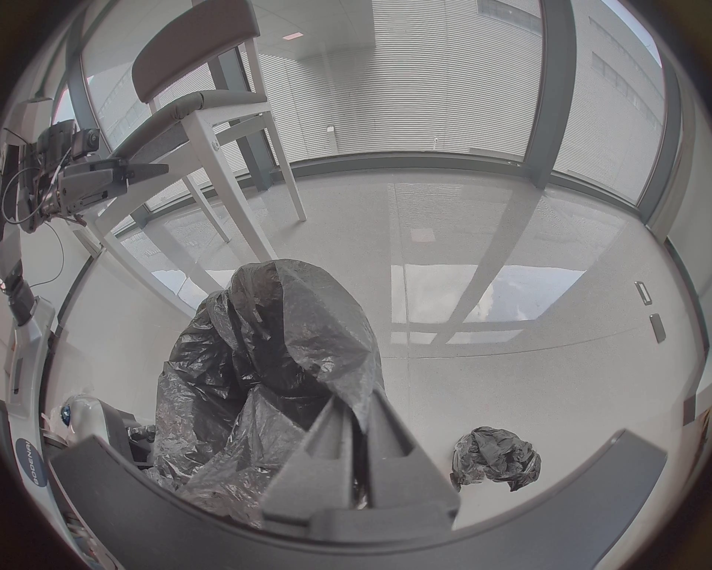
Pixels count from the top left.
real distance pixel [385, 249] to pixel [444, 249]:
17.1 centimetres
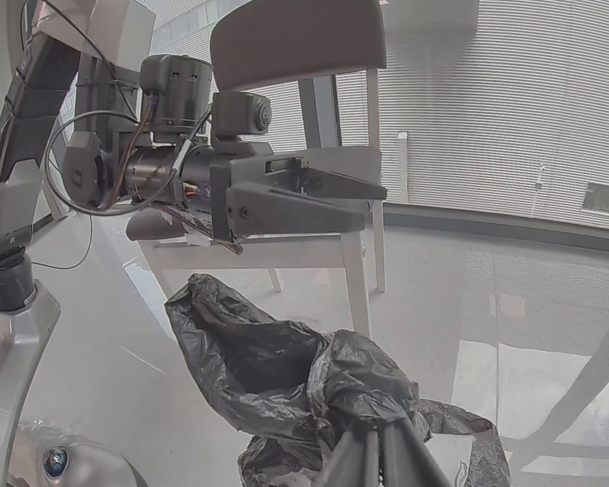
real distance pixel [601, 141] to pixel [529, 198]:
35.6 centimetres
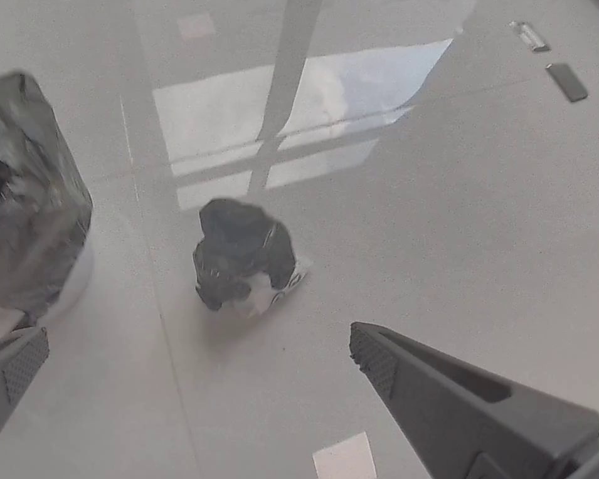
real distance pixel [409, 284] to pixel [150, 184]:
39.3 centimetres
